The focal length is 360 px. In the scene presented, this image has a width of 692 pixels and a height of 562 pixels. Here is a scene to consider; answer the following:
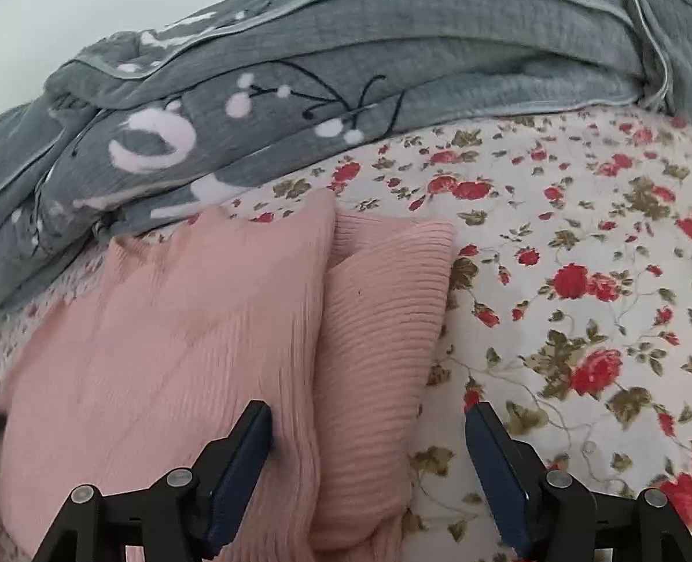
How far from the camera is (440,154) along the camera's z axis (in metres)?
0.240

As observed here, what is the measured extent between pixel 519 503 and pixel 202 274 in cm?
20.7

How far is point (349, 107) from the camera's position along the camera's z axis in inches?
10.45

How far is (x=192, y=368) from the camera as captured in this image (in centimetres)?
14.6

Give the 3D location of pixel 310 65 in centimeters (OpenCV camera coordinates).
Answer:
(-3.0, -16.9, 24.1)

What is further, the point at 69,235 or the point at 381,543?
the point at 69,235

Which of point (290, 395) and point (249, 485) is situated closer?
point (249, 485)

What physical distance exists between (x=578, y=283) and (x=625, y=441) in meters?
0.075

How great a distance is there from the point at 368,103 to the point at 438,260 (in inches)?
6.95

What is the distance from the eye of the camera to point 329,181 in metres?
0.262

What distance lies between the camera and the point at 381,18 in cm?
20.9

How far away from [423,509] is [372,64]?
281 millimetres

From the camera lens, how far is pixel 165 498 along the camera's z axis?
0.200 ft

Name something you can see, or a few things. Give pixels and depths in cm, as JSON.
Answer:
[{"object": "flowery bed", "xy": [654, 281], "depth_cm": 11.8}]

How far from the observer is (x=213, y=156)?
0.934ft

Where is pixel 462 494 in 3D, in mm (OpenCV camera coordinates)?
(36, 68, 94)

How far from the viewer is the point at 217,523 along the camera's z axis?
0.061 metres

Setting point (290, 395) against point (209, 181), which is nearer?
point (290, 395)
